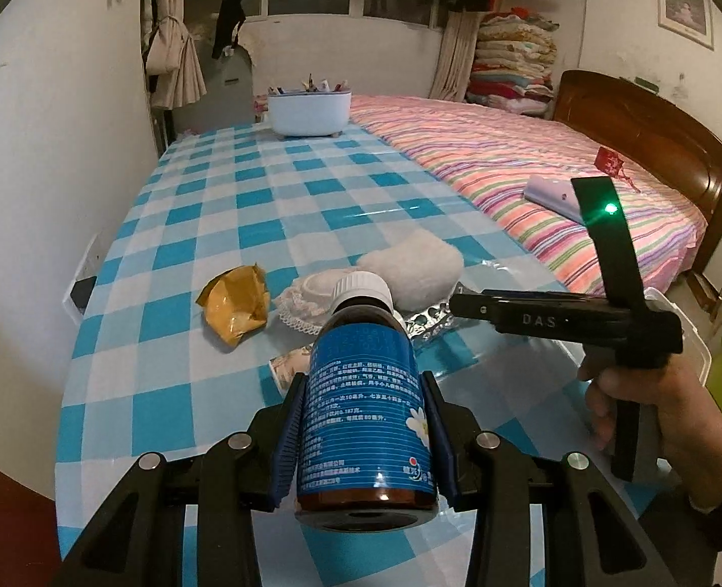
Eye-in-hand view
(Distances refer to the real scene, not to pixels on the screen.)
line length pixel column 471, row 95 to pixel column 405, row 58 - 27 inches
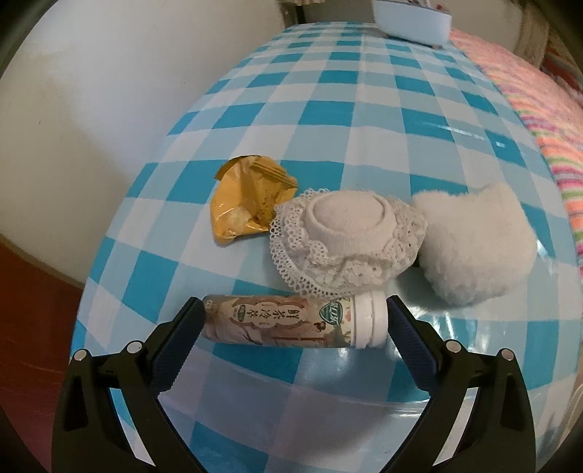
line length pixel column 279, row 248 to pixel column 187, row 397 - 5 inches
